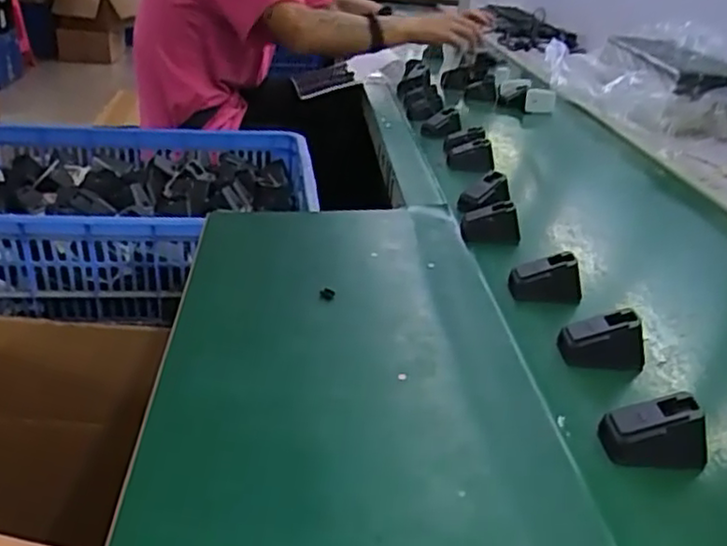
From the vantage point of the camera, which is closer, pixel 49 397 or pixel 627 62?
pixel 49 397

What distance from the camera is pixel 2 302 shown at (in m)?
0.911

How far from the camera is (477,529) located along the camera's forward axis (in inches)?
16.10

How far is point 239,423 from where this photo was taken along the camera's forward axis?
0.507 meters

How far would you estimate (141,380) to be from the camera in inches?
35.00

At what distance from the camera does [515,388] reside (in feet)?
1.687

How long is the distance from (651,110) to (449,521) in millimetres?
1051

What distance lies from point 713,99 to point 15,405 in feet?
4.024

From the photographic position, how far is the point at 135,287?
92.2cm

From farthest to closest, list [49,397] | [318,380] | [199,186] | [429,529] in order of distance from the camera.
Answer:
1. [199,186]
2. [49,397]
3. [318,380]
4. [429,529]

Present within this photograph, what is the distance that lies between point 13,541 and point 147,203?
76.7 cm

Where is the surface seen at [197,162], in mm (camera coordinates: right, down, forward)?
(-281, -188, 1155)

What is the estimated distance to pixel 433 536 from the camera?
15.83 inches

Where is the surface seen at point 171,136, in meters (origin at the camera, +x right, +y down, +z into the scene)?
(-0.340, -0.242, 1.207)

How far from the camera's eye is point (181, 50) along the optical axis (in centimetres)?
138.9

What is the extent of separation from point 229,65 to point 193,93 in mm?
94

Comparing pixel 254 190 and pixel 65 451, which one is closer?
pixel 65 451

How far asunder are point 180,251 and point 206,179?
0.788 feet

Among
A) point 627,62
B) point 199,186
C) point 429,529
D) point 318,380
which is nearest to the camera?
point 429,529

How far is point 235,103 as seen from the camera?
1530 mm

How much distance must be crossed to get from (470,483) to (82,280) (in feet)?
2.173

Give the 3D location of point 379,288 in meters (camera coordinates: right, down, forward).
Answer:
(0.016, 0.015, 0.661)

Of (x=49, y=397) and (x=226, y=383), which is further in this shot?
(x=49, y=397)
